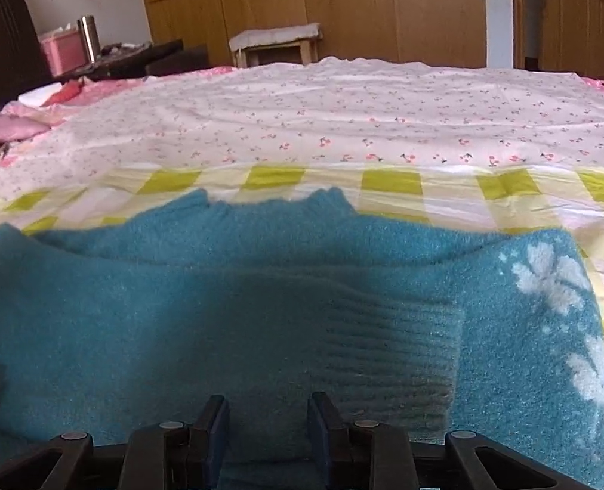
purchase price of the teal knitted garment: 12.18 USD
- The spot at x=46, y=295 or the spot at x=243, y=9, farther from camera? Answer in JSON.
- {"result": "spot at x=243, y=9"}
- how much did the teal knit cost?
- It cost 12.18 USD.
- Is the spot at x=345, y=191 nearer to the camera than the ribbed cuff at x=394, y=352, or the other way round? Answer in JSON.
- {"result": "ribbed cuff at x=394, y=352"}
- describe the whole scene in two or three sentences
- A teal knitted garment lies folded on a bed in front of a black gripper. Behind it are a yellow and white checked fabric and a pale pink sheet with small red flowers. Wooden panels, a small stool with a cover on it and some pink items are in the background.
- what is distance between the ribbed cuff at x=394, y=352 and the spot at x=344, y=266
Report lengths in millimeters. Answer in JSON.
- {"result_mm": 78}
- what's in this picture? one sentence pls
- A fuzzy teal knitted garment with white flower shapes is laid out on a bed, with a black two-fingered gripper at the bottom edge of the view.
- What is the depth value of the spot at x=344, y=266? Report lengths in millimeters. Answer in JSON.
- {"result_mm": 247}
